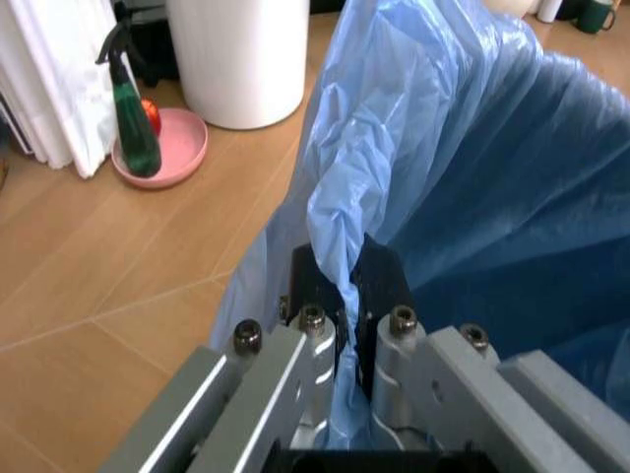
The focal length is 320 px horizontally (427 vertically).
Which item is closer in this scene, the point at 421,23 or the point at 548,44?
the point at 421,23

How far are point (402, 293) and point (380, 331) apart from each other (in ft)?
0.06

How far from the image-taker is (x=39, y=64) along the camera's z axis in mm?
574

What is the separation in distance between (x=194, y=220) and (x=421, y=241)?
0.56 metres

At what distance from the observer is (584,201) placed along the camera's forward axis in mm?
183

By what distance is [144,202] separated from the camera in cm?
68.5

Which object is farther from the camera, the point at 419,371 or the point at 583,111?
the point at 583,111

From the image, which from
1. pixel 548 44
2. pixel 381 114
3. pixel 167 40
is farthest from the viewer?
pixel 548 44

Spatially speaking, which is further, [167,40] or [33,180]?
[167,40]

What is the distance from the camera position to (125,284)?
583 mm

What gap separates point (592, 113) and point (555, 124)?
0.02m

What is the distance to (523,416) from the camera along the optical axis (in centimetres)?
6.0

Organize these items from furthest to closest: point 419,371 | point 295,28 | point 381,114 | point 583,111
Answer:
point 295,28 > point 583,111 > point 381,114 > point 419,371

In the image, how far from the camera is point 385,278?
108 mm

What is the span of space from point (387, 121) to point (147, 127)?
2.267ft

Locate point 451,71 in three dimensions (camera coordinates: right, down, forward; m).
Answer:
(0.060, -0.053, 0.134)

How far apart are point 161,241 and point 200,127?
0.856 feet

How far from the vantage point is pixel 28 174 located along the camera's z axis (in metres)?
0.70

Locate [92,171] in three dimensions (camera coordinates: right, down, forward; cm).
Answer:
(-48.0, -10.7, 69.3)

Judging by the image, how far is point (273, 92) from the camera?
2.622 ft

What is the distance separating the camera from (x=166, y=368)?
1.678 feet

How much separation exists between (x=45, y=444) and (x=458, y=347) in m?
0.59

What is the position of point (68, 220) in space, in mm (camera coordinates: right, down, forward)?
(-495, -26, 645)
